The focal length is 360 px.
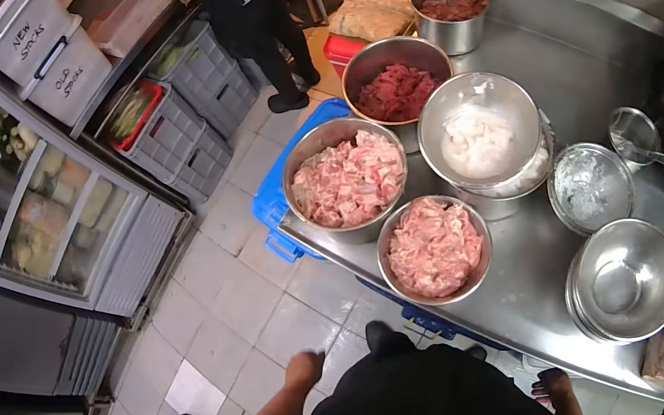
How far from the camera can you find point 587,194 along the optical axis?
0.516 m

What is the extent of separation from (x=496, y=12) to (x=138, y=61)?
138.3 cm

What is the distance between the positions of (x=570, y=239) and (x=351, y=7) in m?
0.858

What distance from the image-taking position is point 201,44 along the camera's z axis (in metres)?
1.532

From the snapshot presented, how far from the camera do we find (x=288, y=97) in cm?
177.7

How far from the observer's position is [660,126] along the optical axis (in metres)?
0.438

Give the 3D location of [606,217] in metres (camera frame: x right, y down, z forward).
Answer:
(0.481, 0.031, 0.489)

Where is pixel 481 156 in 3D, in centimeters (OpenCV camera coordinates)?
(21.6, -7.1, 47.6)

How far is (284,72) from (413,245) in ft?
4.585

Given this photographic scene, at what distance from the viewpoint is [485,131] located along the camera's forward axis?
0.484 m

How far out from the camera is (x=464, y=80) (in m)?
0.471

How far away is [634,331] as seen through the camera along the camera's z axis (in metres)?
0.309

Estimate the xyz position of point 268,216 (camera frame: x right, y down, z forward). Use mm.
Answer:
(-190, 28, 1045)

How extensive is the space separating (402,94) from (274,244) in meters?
0.590

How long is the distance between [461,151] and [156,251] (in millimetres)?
1670

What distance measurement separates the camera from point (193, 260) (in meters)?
1.810

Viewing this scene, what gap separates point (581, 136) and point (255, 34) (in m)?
1.321

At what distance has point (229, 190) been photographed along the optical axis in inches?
74.58
